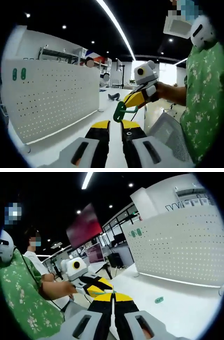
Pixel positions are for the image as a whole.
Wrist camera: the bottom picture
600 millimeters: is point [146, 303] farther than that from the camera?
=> no
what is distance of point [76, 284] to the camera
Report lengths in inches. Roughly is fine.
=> Looks like 8 inches.
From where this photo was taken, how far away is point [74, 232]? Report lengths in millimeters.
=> Around 811 millimeters.
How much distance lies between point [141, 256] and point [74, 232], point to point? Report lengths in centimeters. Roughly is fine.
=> That's roughly 82 centimeters.
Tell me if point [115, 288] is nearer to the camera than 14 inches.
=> no
